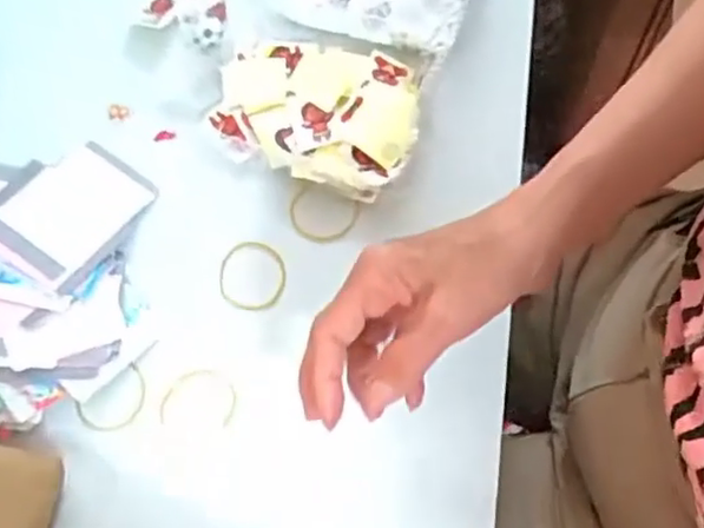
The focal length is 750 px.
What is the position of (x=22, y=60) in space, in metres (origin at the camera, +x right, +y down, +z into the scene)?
(-0.222, -0.137, 0.534)

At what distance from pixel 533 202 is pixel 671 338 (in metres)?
0.11

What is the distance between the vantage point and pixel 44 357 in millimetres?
441

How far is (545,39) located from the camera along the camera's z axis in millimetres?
672

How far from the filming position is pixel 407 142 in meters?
0.48

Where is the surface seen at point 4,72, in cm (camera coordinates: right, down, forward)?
(-23.2, -12.8, 52.8)

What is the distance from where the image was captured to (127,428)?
17.57 inches

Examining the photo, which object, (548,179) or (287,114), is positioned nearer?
(548,179)

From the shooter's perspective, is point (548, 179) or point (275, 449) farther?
point (275, 449)

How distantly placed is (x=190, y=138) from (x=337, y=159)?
10.3 centimetres

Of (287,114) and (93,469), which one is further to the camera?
(287,114)

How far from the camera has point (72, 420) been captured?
44.5 centimetres

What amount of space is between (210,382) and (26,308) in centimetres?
11.3

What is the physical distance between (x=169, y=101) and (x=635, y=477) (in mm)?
378

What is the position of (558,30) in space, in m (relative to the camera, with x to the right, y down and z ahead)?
(0.185, -0.209, 0.663)

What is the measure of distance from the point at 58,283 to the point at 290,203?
14.4 cm

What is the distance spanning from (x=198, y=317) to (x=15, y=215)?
0.13 meters

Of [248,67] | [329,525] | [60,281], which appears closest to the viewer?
[329,525]

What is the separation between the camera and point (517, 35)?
50.7 centimetres

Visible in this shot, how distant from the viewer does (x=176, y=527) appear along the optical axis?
43.1 centimetres

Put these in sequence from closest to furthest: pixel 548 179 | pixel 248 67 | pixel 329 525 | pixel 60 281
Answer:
pixel 548 179
pixel 329 525
pixel 60 281
pixel 248 67

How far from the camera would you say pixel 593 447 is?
0.44 meters

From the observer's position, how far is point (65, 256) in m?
0.47
